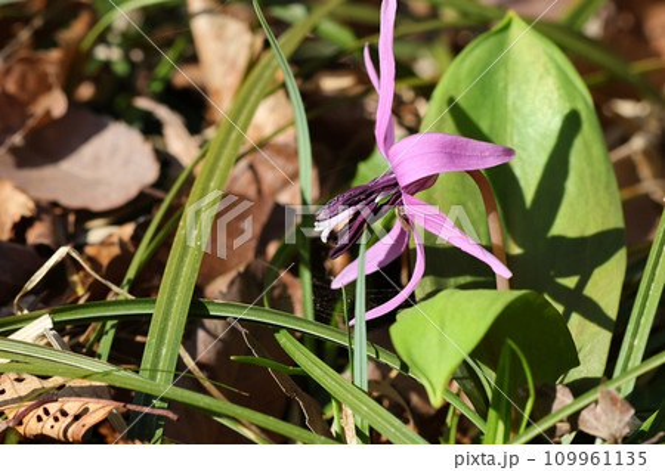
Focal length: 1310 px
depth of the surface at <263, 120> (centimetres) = 68.6
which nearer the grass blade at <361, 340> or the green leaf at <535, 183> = grass blade
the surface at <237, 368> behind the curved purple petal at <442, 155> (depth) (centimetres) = 9.7
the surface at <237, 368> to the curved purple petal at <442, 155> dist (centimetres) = 14.1
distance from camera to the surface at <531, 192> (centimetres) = 47.0
